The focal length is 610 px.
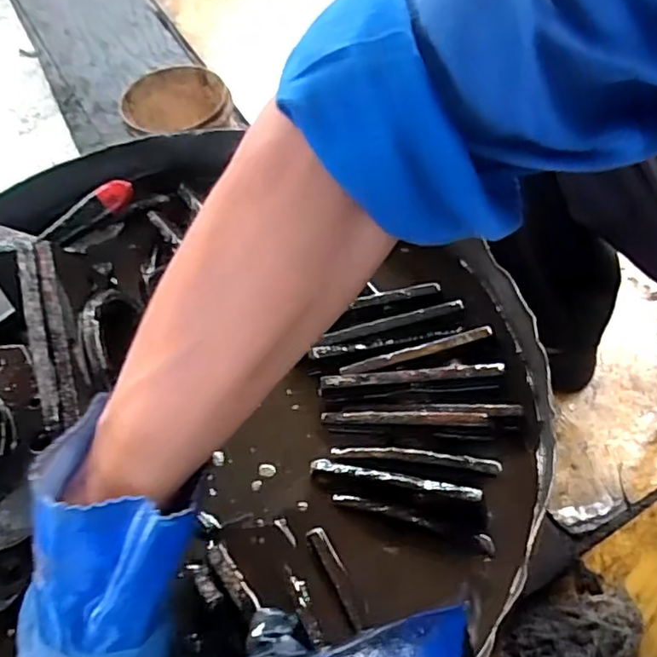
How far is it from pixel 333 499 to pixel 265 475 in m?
0.058

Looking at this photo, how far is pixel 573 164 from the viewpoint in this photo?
25.2cm

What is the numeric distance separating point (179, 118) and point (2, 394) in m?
0.870

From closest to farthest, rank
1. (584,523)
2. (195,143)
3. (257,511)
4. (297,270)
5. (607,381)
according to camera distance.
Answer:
(297,270), (257,511), (195,143), (584,523), (607,381)

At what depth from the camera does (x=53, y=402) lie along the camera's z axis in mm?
397

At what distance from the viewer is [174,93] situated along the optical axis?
115.0cm

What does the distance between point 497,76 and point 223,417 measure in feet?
0.665

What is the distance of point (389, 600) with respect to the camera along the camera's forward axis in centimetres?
48.4

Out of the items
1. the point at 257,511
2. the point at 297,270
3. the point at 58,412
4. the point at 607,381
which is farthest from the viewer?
the point at 607,381

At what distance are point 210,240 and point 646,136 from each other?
0.196 metres

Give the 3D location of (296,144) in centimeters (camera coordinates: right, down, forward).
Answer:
(-1.2, -7.6, 25.9)

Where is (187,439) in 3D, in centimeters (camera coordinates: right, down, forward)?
(-6.9, 5.6, 31.2)

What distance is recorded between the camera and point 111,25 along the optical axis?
154.9 cm

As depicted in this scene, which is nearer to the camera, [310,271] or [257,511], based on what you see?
[310,271]

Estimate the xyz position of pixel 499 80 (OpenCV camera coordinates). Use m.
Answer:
(0.064, -0.091, 0.224)

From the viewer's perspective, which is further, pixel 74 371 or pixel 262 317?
pixel 74 371

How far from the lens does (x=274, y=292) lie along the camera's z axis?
0.963 feet

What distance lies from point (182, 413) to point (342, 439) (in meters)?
0.214

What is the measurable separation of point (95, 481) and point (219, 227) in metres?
0.147

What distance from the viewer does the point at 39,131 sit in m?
1.313

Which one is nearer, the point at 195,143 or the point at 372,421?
the point at 372,421

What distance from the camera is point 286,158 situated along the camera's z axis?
26.2cm

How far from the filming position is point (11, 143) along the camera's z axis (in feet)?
4.270
